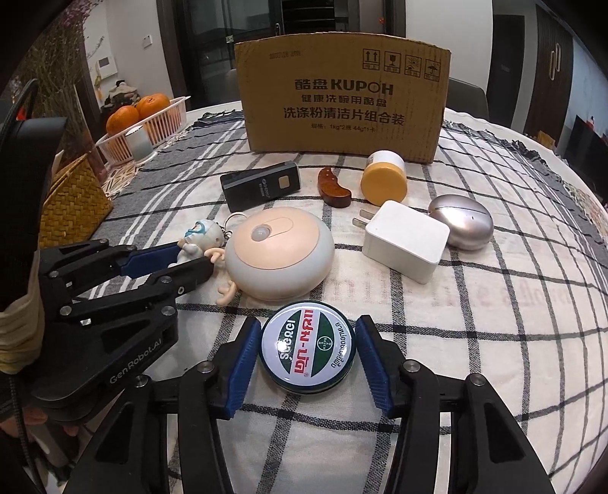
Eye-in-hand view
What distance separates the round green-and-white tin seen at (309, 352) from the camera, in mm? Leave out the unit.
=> 103
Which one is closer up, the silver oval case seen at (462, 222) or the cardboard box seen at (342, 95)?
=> silver oval case
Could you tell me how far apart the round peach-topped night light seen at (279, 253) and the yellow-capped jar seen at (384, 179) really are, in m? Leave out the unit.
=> 0.109
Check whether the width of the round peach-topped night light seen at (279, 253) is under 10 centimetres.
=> Yes
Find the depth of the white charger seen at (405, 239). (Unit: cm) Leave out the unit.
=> 14.0
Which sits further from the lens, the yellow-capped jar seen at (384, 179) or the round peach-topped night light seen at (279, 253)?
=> yellow-capped jar
